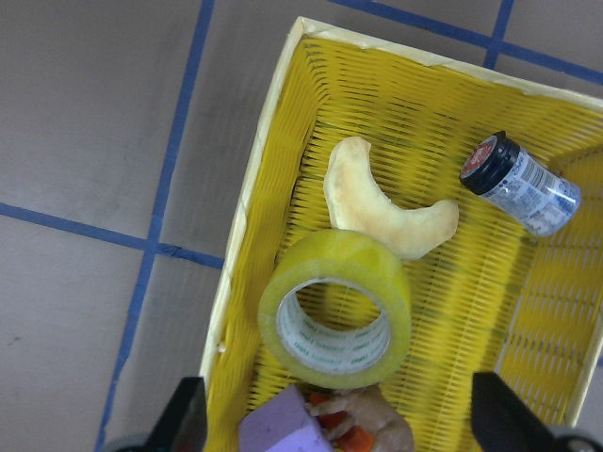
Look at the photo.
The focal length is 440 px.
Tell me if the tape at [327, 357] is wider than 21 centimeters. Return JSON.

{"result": false}

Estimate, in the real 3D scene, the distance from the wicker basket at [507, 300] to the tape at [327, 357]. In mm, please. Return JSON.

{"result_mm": 170}

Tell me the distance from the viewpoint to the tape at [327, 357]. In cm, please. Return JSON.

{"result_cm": 34.1}

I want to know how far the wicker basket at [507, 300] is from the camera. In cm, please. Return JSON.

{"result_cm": 38.4}

